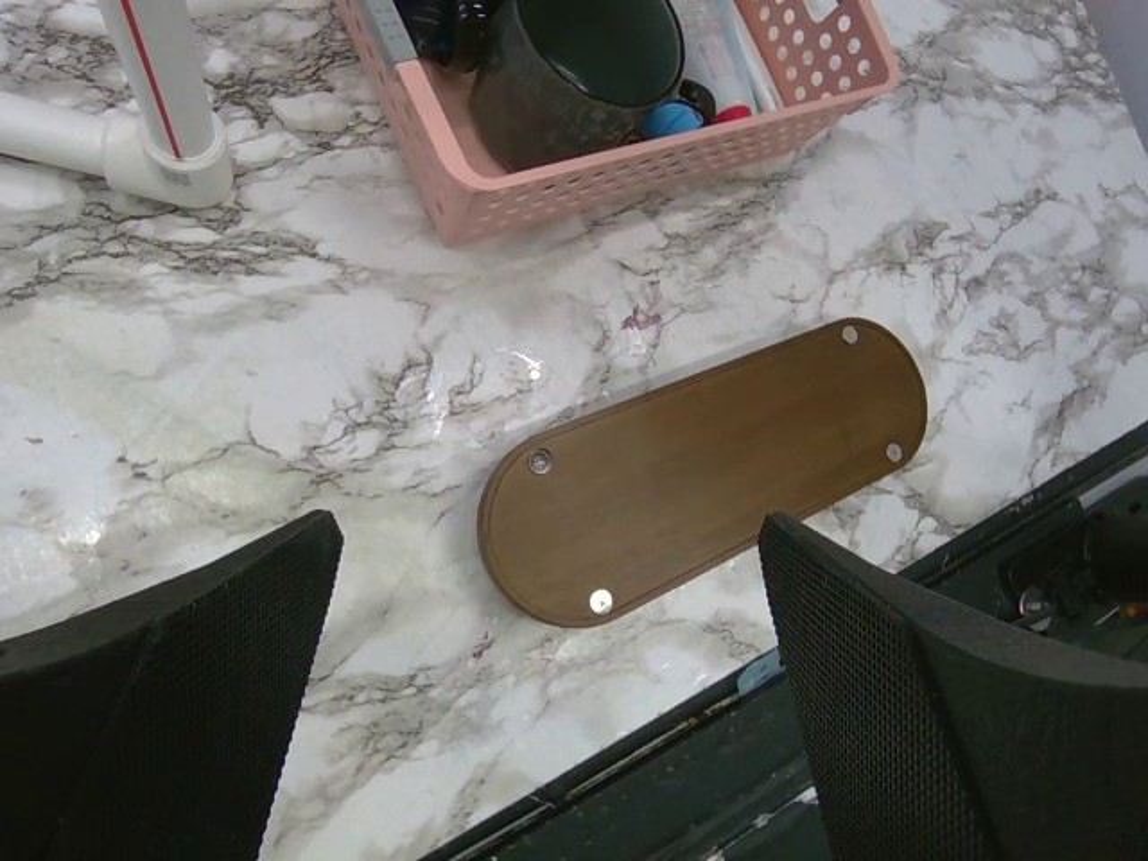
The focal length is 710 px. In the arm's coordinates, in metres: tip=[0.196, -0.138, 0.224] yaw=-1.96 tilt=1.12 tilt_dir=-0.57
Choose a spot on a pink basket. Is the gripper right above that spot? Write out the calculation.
Pink basket: pixel (831, 63)
Spot straight below the gripper: (407, 564)
Offset right in the picture: about 0.239 m
Offset up in the picture: about 0.314 m
Picture right, in the arm's axes = (cos(yaw), sin(yaw)) = (cos(-1.96), sin(-1.96)) = (-0.379, -0.925)
Picture up, in the arm's axes = (-sin(yaw), cos(yaw)) = (0.925, -0.379)
Move = offset right * picture right + offset up * picture up = 0.239 * (-0.379, -0.925) + 0.314 * (0.925, -0.379) = (0.200, -0.340) m
Target = tip + move = (0.196, -0.138) + (0.200, -0.340) = (0.396, -0.478) m
Distance to move = sqrt(0.200^2 + (-0.340)^2) = 0.394 m
Lined up (within 0.02 m)? 0.394 >= 0.02, so no
